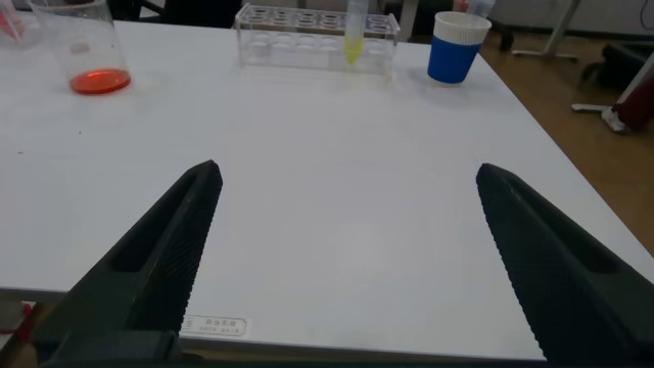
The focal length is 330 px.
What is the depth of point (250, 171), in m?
0.338
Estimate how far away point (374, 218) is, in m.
0.302
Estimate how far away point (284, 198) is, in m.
0.313
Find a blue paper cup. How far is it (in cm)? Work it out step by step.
Pixel: (462, 29)
Endpoints: (432, 44), (478, 51)
Size in the image = sqrt((478 - 432)^2 + (51 - 44)^2) = 47 px
Physical size ≈ 6.4 cm
Distance from the camera = focal length * physical size / size in the image = 330 * 6.4 / 47 = 44.9 cm
